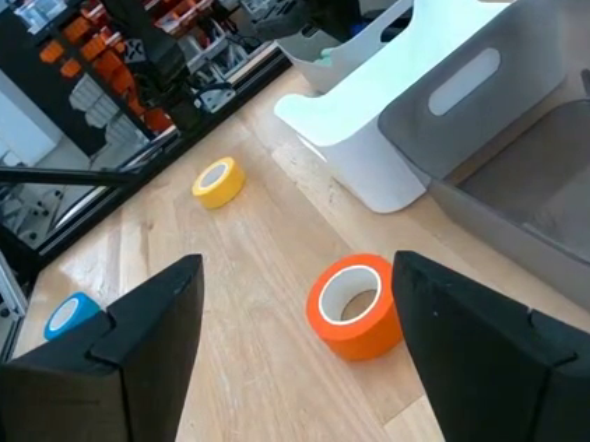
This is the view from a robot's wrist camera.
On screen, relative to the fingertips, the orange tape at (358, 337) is lower.
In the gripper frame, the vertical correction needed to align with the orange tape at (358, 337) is 110 millimeters down.
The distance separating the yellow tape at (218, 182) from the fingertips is 405 millimeters.
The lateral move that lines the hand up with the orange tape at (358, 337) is 49 millimeters right.
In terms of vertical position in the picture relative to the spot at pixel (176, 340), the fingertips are further up.
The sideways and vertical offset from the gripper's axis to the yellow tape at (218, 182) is 50 millimeters left and 113 millimeters down.
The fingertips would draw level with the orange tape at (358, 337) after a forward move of 113 millimeters.
